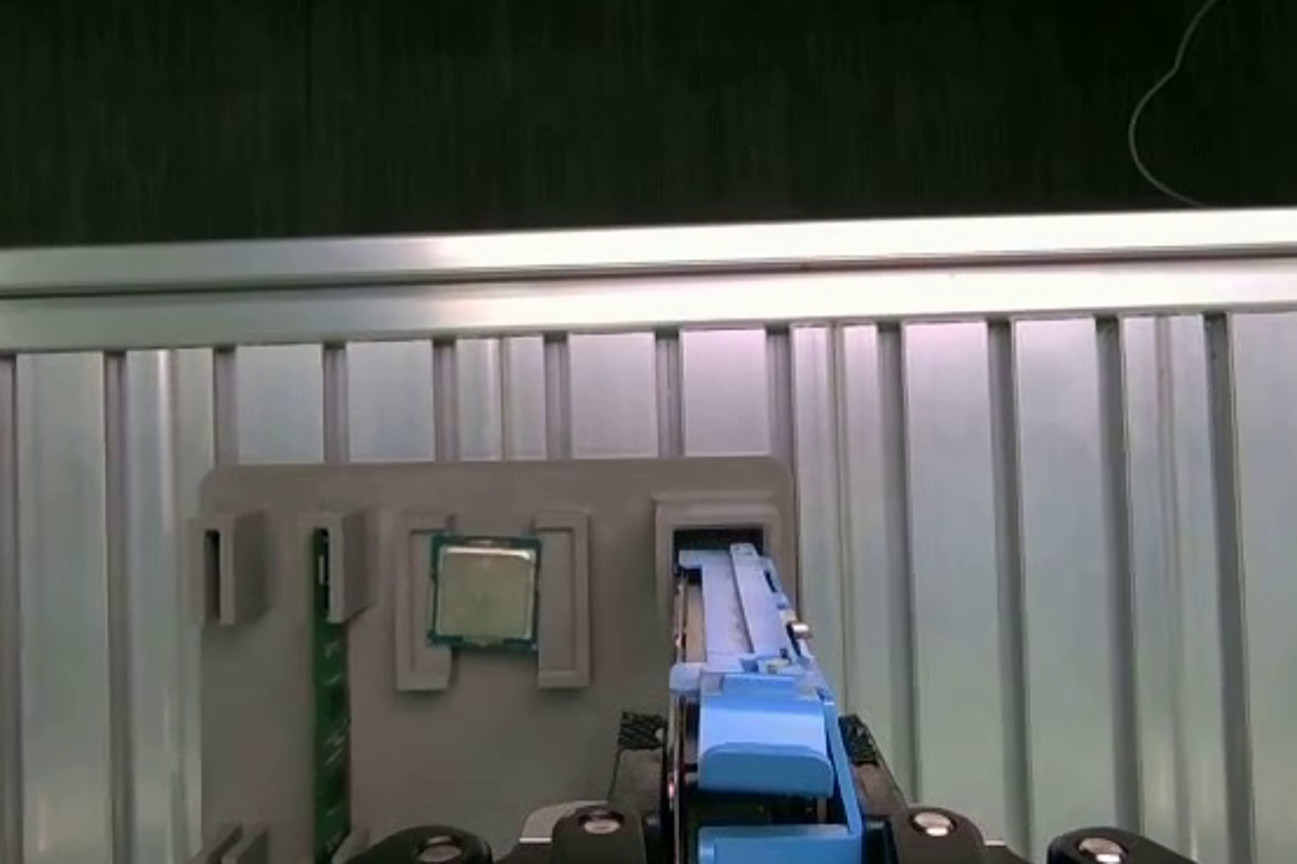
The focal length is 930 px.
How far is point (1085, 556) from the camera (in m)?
0.33
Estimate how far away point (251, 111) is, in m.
1.11
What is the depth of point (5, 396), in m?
0.33
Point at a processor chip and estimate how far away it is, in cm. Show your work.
Location: (483, 593)
Edge pixels: (482, 650), (486, 538)
Apparent span = √((486 − 482)² + (650 − 538)²) = 112 px
True span ≈ 3.7 cm
Depth = focal length × true span ÷ apparent span = 930 × 3.7 ÷ 112 = 30.7 cm
